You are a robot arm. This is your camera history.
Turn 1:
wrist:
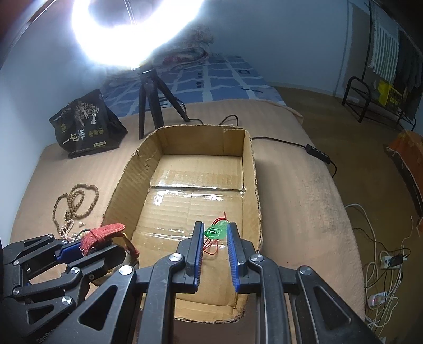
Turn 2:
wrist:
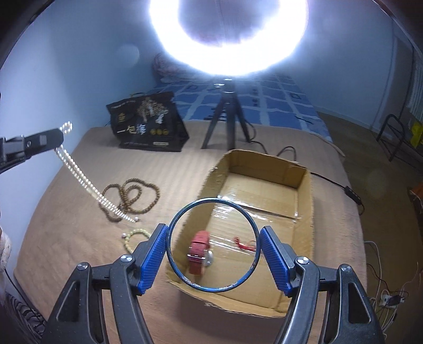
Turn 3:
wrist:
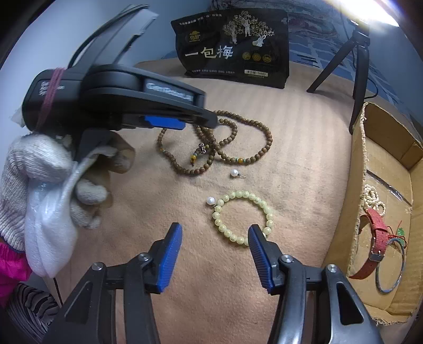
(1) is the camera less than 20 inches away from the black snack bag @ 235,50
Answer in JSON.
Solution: {"value": true}
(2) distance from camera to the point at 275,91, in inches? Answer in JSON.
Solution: {"value_in": 9.8}
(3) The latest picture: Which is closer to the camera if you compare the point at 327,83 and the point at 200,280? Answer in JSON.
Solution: {"value": "point at 200,280"}
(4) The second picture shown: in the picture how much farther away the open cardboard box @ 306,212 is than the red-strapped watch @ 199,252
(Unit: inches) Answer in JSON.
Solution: {"value_in": 1.6}
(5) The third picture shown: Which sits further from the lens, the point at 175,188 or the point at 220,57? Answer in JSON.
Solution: {"value": "point at 220,57"}
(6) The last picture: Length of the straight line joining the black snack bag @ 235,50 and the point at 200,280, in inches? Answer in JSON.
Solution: {"value_in": 14.4}
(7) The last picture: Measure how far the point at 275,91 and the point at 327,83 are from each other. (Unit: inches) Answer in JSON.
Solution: {"value_in": 6.0}
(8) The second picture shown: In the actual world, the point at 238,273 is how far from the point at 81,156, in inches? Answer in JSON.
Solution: {"value_in": 24.9}
